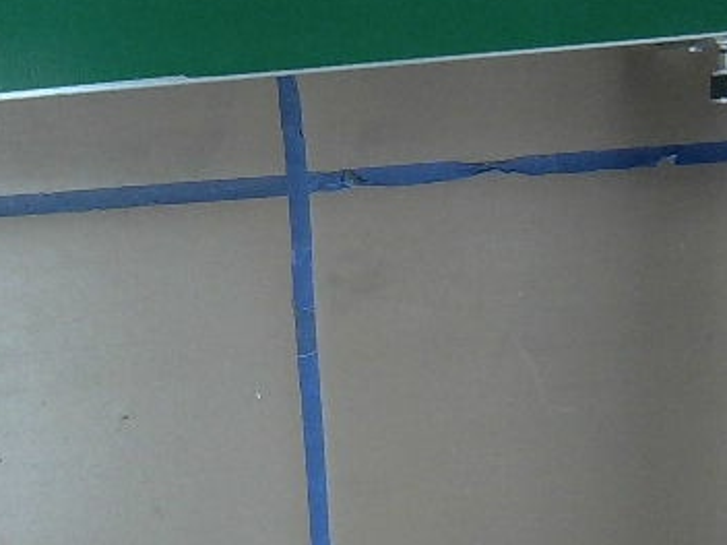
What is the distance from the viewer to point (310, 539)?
489mm

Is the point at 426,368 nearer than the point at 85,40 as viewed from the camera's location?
No

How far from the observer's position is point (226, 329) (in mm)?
467

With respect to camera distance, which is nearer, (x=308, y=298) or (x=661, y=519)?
(x=308, y=298)

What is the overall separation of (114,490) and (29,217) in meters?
0.14

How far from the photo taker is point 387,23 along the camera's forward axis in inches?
14.96

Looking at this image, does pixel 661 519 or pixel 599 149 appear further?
pixel 661 519

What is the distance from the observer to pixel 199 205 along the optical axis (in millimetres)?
457

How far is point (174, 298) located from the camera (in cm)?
46.2

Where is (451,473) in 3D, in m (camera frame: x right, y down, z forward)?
(0.045, 0.103, 0.490)

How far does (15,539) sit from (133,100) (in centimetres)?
23.0

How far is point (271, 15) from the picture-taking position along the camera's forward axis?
1.231ft

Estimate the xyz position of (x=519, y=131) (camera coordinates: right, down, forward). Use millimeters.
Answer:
(73, -67, 466)

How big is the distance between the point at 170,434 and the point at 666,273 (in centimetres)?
25.8

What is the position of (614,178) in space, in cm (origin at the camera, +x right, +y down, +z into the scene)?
(12.0, -4.5, 47.4)

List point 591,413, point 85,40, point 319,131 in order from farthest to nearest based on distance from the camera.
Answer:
1. point 591,413
2. point 319,131
3. point 85,40

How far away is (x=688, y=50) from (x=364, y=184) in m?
0.16

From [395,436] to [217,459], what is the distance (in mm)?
90

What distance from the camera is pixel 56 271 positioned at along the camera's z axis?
0.46 metres

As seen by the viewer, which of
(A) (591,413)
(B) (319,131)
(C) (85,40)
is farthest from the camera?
(A) (591,413)

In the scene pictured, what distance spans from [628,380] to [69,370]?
279 millimetres

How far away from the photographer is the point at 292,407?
477 mm

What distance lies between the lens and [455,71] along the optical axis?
0.46 metres
